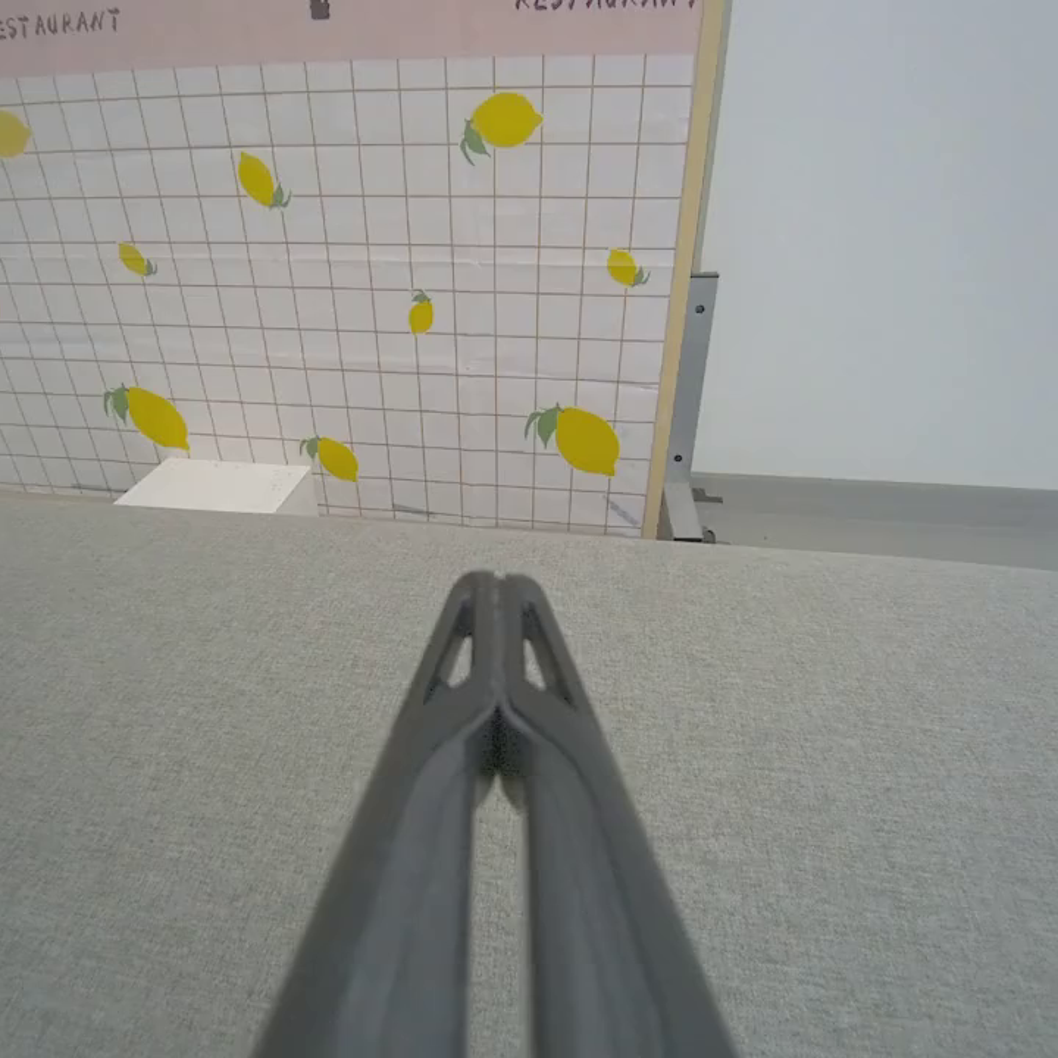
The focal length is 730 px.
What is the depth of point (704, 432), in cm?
107.6
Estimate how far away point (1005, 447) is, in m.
1.010
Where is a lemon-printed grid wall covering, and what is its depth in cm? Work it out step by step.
Position in the image: (257, 259)
Edge pixels: (191, 68), (191, 456)
Size in pixels = 456 - 68 = 388 px
Real size ≈ 48.0 cm
Distance = focal length * real size / size in pixels = 730 * 48.0 / 388 = 90.3 cm
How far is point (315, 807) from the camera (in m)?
0.258
